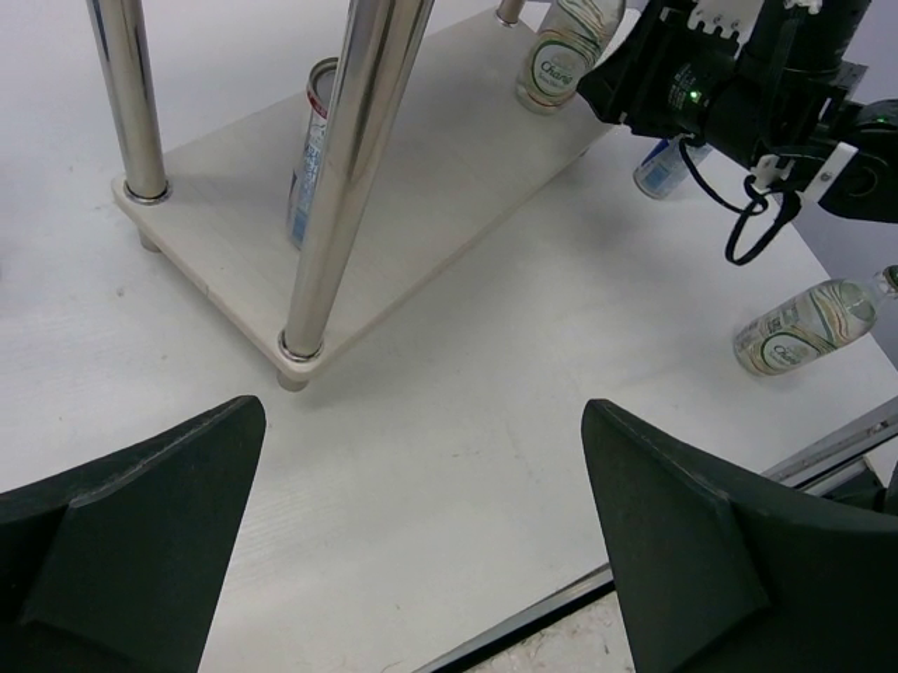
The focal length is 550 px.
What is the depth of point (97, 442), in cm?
36.4
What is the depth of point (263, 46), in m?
0.572
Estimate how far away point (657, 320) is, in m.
0.582
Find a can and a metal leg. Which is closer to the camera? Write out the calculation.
Can: pixel (323, 76), depth: about 30.1 cm
Metal leg: pixel (117, 20), depth: about 26.5 cm
Compare the depths: 26.5 < 30.1
Closer to the camera: metal leg
